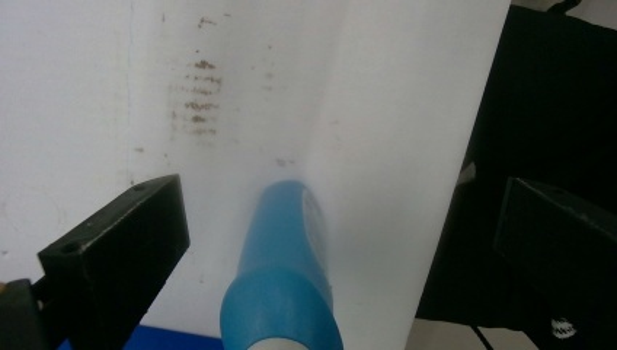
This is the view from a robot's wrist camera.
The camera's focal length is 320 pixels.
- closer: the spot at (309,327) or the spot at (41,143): the spot at (309,327)
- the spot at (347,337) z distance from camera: 32.9 centimeters
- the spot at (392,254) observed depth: 30.7 centimeters
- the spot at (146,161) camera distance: 28.2 centimeters
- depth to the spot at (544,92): 37.5 centimeters
